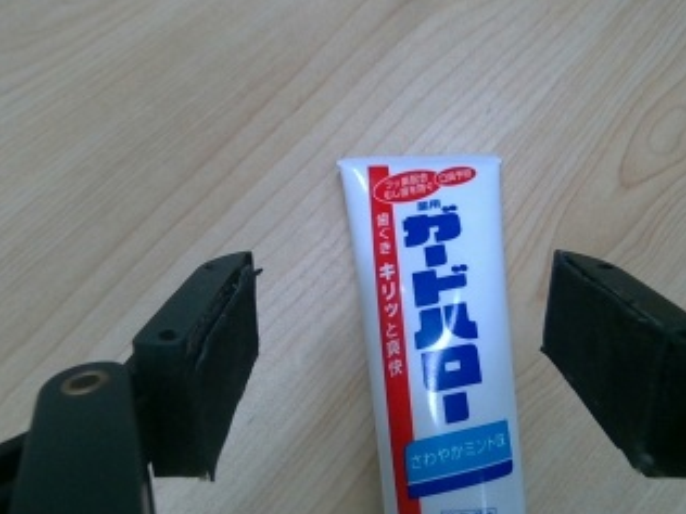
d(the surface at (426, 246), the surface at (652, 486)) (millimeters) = 110
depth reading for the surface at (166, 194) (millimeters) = 185
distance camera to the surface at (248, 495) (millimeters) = 159
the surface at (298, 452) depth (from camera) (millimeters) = 162
